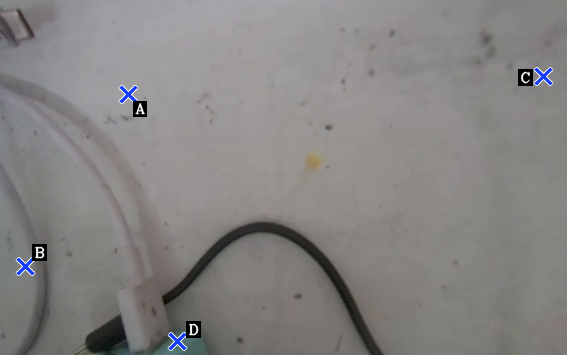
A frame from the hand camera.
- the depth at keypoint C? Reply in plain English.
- I'd estimate 0.085 m.
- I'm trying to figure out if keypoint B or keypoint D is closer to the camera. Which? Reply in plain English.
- That would be keypoint D.
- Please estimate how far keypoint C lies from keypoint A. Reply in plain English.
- Around 0.109 m.
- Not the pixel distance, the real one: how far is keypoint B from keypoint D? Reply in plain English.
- 0.069 m or so.
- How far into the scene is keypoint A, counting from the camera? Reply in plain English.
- I'd say 0.102 m.
